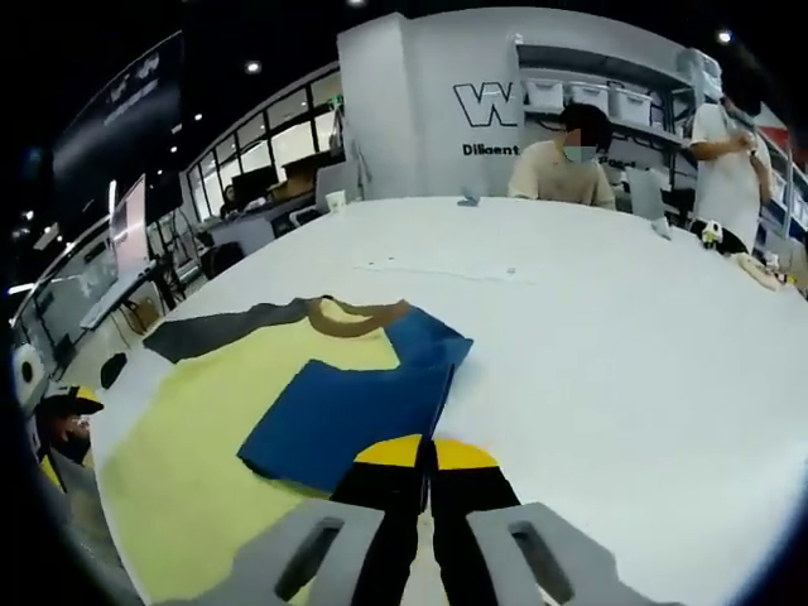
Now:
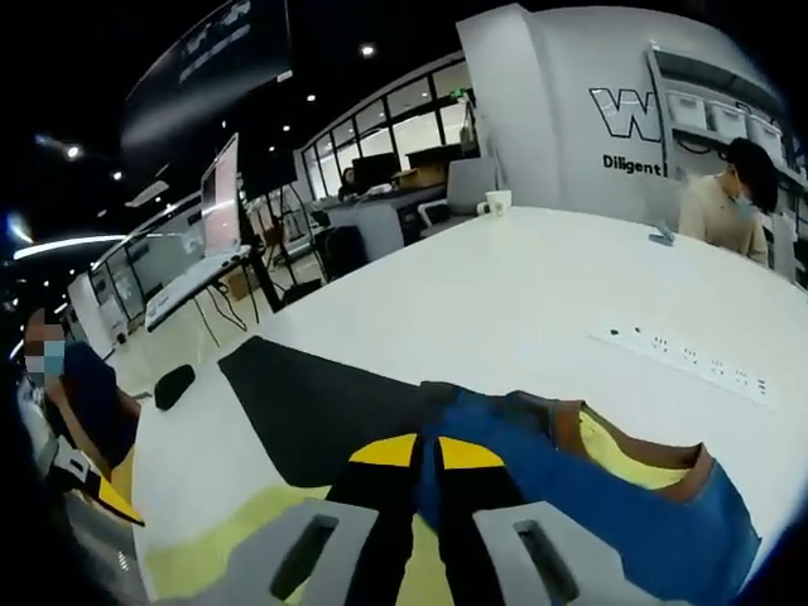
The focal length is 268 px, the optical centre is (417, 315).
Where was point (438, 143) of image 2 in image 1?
[312, 151]
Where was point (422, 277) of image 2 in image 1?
[270, 261]
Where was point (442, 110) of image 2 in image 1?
[317, 119]
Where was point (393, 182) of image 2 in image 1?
[268, 195]
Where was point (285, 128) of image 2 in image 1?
[173, 149]
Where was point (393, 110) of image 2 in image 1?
[272, 122]
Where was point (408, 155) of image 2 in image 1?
[284, 167]
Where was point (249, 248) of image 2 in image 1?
[155, 262]
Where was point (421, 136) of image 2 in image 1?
[297, 146]
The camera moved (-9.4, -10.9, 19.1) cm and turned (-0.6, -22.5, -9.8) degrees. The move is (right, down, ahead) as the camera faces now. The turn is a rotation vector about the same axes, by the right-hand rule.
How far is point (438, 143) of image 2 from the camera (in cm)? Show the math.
Match in image 1: (312, 151)
Lens distortion: too large to triangulate
Depth ≈ 318.6 cm
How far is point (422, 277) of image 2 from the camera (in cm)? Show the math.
Match in image 1: (270, 261)
Lens distortion: too large to triangulate
Depth ≈ 47.4 cm
